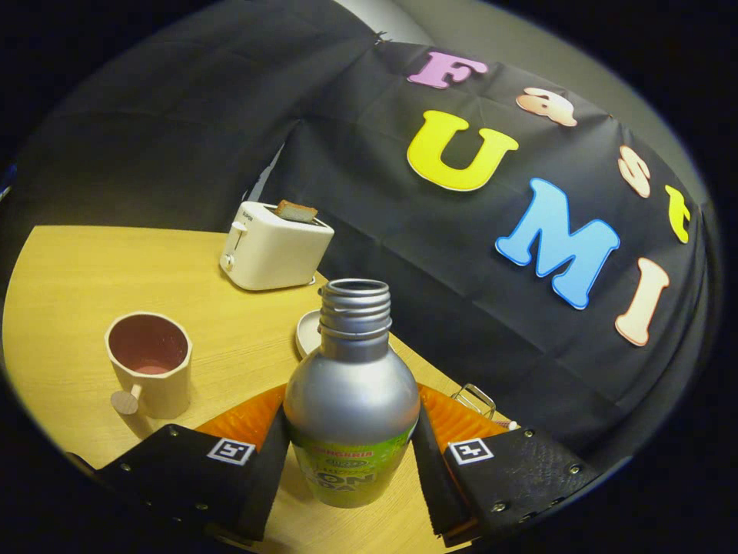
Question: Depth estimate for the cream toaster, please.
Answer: 0.430 m

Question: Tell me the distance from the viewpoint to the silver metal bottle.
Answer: 0.087 m

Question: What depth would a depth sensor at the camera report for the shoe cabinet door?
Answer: Not in frame

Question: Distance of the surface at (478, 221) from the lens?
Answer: 0.581 m

